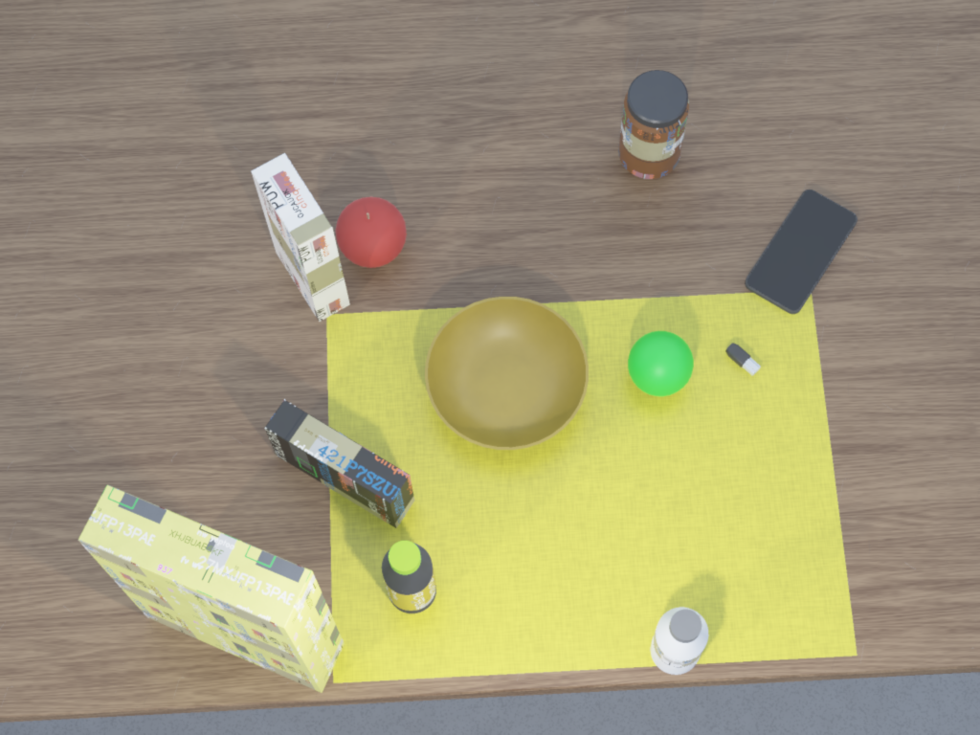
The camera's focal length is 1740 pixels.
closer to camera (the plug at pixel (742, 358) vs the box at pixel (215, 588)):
box
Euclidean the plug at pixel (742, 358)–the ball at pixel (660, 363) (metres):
0.11
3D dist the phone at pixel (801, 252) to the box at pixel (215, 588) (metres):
0.78
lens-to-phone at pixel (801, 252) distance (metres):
1.90
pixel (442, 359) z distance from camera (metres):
1.85
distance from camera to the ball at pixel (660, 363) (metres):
1.80
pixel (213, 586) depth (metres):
1.48
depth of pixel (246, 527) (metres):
1.81
